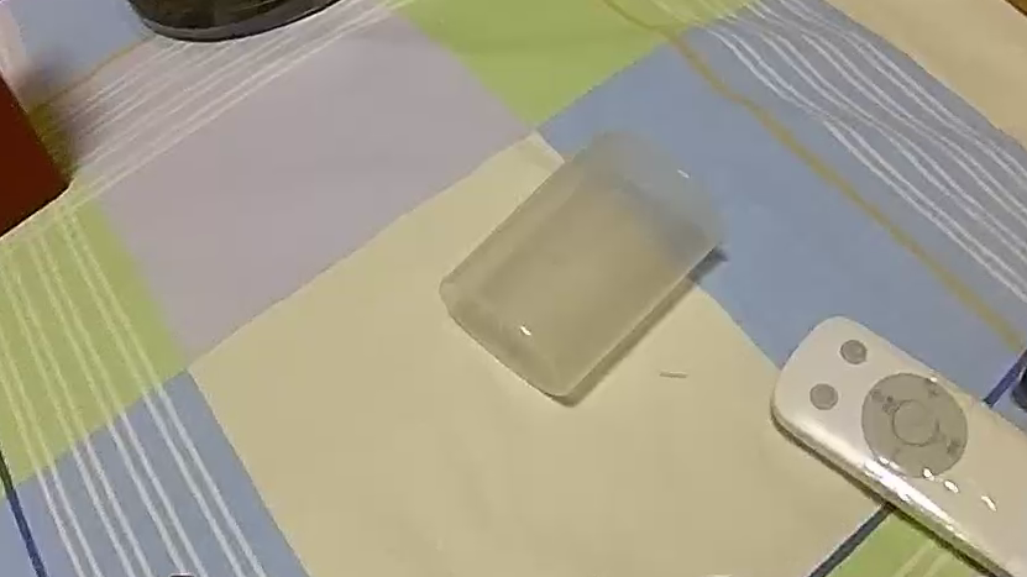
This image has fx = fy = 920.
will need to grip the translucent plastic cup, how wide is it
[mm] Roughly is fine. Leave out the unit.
50
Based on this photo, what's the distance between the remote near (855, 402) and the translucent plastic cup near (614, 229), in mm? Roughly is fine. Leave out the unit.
84
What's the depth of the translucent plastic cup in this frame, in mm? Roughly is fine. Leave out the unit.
259
